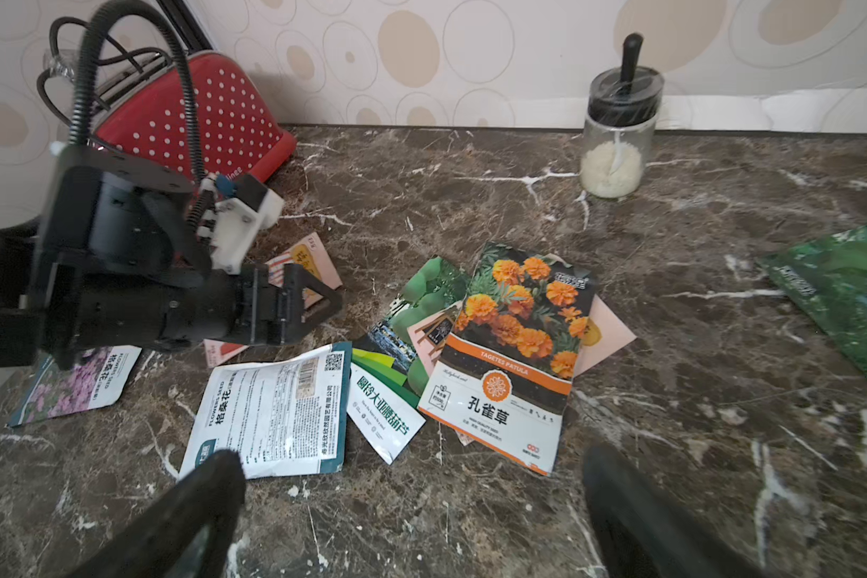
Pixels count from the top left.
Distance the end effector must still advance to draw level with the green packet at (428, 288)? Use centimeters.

27.2 cm

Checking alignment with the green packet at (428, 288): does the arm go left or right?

right

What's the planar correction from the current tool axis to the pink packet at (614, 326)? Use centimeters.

right by 17.7 cm; down by 10.0 cm

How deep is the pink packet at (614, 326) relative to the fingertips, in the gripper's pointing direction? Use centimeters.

19.7 cm

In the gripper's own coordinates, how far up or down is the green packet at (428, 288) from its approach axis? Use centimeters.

down by 10.8 cm

